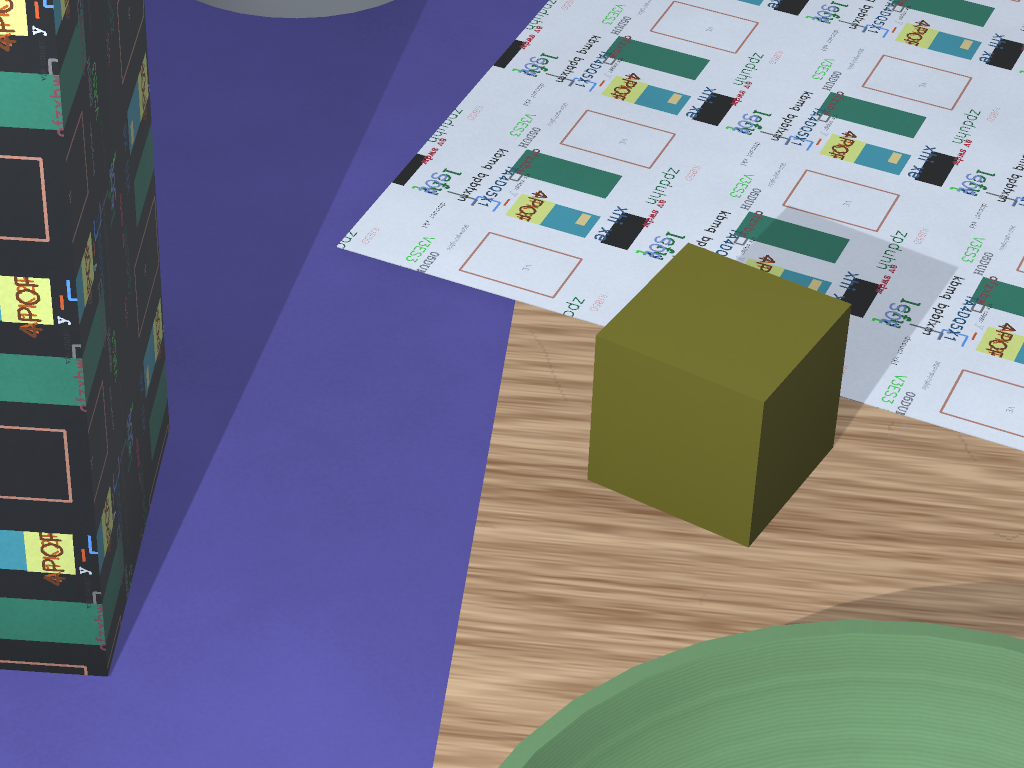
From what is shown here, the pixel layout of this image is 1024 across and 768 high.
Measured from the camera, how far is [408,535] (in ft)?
1.739

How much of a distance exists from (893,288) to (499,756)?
154mm

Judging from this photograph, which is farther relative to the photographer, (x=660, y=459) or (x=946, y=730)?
(x=660, y=459)

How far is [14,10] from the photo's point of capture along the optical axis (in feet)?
1.365

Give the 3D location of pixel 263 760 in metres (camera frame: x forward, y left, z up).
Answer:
(0.486, 0.041, -0.063)

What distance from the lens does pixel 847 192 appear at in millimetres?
616

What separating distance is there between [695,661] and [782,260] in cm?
16.4

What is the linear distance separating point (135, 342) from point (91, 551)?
1.68 inches

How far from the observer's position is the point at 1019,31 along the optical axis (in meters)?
0.668

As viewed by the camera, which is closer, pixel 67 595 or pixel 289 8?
pixel 67 595

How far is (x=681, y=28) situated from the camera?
66.5cm

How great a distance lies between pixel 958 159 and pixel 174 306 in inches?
6.80

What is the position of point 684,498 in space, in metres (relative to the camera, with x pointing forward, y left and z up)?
(0.530, -0.031, -0.021)

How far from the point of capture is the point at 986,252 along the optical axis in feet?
1.971

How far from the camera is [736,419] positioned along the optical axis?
51.3cm

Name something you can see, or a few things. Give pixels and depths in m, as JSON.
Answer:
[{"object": "block", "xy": [717, 392], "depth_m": 0.512}]

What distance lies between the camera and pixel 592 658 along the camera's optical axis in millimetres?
505

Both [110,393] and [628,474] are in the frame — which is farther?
[628,474]
